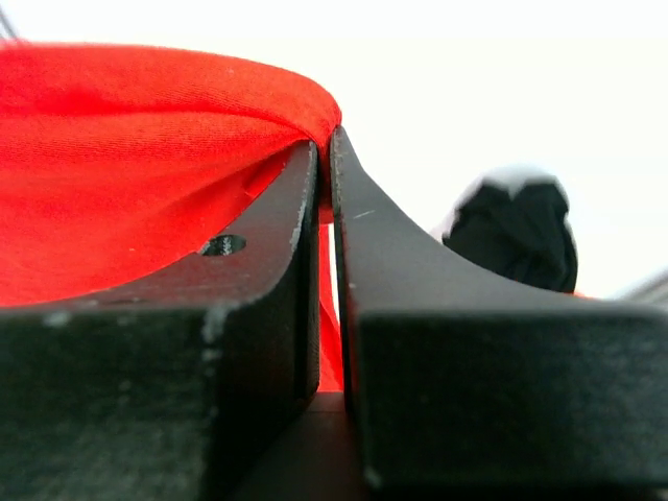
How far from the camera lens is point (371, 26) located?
0.46m

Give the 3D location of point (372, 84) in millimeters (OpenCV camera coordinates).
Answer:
(40, -204, 491)

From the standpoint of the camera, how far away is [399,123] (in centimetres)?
50.3

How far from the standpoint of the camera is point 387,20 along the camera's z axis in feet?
1.47

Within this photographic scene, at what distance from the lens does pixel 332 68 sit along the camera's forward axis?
498mm

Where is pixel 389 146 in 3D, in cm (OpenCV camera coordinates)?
(6.5, -13.6, 52.2)

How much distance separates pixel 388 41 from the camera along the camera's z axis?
45.9 cm

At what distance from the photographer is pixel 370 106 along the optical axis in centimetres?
50.6

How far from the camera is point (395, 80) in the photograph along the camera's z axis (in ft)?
1.57

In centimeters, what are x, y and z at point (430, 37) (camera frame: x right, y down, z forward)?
(10.0, -23.6, 44.2)

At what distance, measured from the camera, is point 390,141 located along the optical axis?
0.52 meters

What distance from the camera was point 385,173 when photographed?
546mm
